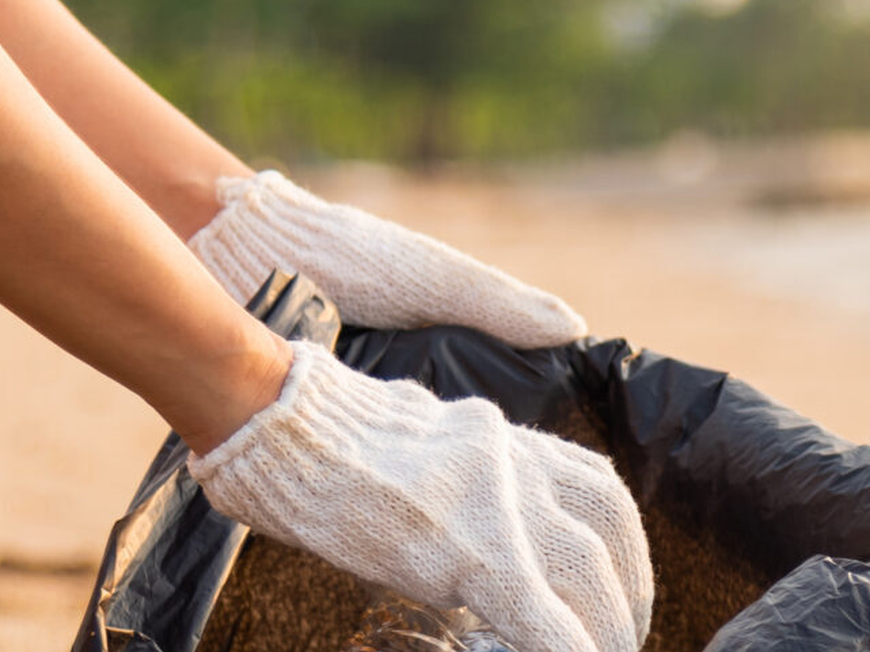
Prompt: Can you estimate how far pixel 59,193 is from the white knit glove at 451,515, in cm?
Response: 17.0 centimetres

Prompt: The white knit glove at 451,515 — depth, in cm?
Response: 97.7 centimetres

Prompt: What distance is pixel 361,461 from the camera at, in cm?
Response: 96.3 centimetres

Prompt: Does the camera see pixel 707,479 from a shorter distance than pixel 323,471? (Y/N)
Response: N

